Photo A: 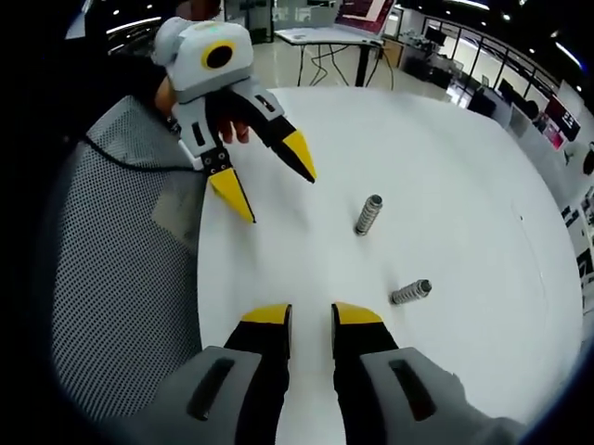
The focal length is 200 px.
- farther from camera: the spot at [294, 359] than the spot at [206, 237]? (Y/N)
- N
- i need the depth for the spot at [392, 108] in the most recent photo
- Close to 399 mm.
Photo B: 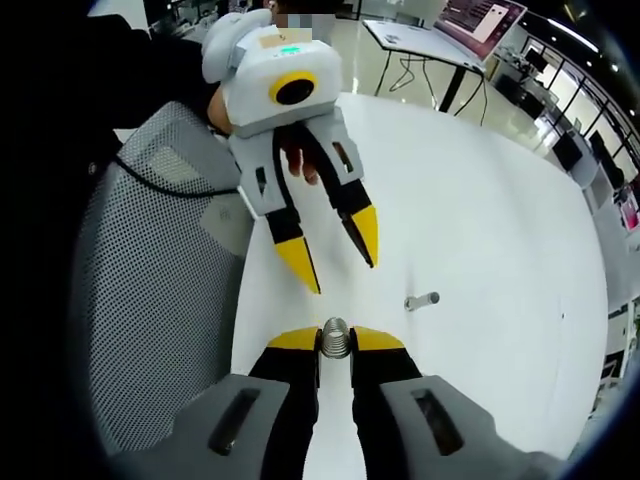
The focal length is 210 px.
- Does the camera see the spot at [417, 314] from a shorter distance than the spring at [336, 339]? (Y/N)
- N
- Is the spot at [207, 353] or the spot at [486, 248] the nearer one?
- It looks like the spot at [207, 353] is nearer.
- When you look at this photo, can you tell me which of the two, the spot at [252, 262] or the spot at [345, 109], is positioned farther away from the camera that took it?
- It would be the spot at [345, 109].
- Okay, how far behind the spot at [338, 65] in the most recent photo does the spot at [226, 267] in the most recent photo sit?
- Looks like 150 mm.
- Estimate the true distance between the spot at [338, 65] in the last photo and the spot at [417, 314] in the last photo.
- Roughly 245 mm in a straight line.
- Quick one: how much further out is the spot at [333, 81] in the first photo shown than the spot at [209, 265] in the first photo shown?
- The spot at [333, 81] in the first photo shown is 611 mm farther back.
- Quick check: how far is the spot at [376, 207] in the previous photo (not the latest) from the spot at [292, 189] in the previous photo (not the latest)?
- They're about 115 mm apart.
